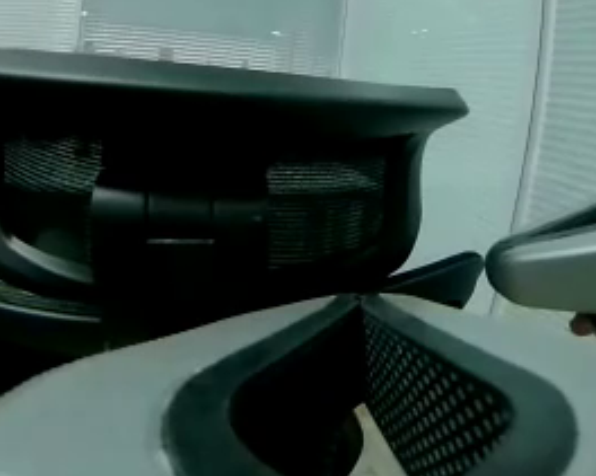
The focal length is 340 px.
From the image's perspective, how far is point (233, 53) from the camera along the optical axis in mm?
1429

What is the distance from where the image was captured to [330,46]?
1.514 m

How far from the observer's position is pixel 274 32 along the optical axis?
1.424 meters

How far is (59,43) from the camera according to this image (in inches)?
48.35

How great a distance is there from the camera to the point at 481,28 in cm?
68.1

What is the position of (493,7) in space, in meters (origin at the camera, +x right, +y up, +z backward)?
(0.486, 0.559, -0.627)

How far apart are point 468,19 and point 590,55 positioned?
1.290 ft

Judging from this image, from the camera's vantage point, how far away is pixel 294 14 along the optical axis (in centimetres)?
140.1

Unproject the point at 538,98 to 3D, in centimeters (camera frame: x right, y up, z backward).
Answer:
(52.5, 28.1, -58.3)

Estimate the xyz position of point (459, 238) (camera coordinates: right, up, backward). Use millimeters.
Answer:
(454, -17, -918)

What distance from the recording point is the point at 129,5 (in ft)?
4.019

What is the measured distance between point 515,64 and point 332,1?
1.168 m

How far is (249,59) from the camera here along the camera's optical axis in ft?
4.785

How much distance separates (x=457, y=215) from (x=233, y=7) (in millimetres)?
1321

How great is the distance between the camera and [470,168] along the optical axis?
0.829m

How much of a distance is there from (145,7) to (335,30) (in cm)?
91.9

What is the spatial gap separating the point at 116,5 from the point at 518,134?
1640mm
